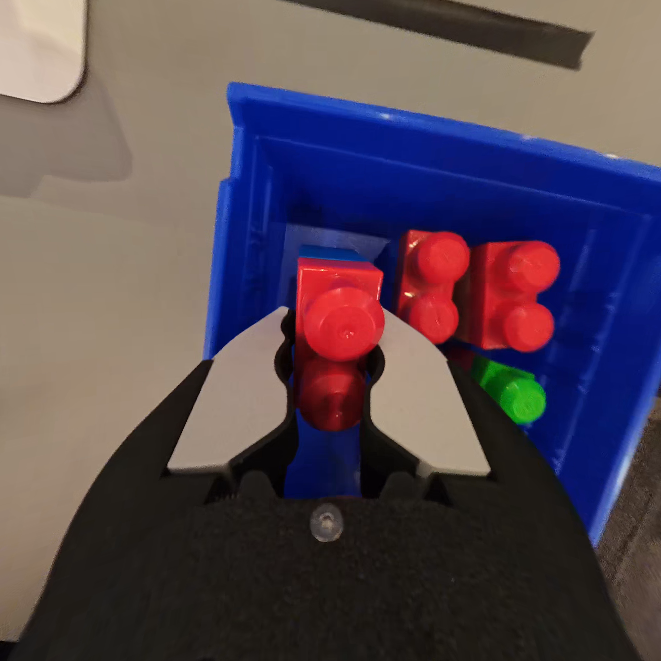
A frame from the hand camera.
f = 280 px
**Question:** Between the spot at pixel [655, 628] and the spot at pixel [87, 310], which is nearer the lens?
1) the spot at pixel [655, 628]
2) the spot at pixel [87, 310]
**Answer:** 2)

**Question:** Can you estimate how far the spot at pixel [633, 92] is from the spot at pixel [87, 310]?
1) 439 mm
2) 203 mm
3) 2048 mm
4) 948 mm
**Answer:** 1)

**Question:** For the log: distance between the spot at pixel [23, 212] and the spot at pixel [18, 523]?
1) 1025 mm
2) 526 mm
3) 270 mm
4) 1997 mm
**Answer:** 3)

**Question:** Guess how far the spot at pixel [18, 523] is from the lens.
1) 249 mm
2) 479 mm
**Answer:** 1)

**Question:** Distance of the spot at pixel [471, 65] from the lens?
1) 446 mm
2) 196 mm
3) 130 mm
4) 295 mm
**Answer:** 2)

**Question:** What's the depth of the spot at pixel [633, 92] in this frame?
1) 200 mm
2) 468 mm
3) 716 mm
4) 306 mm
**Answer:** 1)

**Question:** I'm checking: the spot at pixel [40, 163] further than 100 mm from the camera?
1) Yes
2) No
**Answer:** 1)

